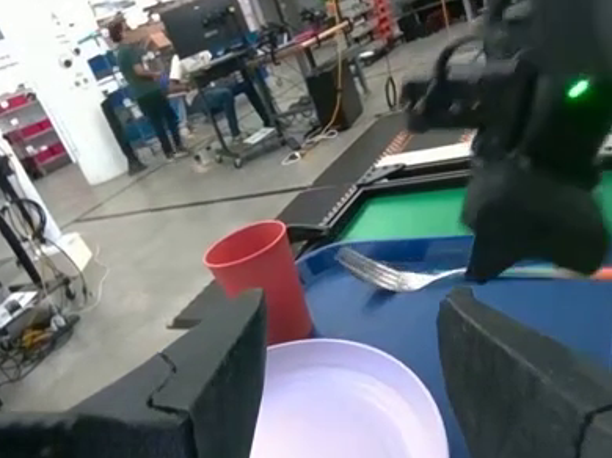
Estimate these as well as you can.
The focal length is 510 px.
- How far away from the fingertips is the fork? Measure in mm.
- From the fingertips, the distance to the fork comes to 449 millimeters.
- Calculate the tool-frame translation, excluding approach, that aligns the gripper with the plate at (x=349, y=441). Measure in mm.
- In the gripper's frame, pointing the fingers straight at the plate at (x=349, y=441) calls for a shift of 20 millimeters right and 218 millimeters down.
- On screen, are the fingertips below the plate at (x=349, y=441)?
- No.
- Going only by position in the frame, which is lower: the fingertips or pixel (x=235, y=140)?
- The fingertips are lower in the frame.
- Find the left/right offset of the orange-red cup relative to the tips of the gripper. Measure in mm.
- Lining my fingers up with the orange-red cup takes a sideways move of 42 millimeters left.
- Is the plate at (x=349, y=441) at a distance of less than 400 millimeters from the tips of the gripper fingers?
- yes
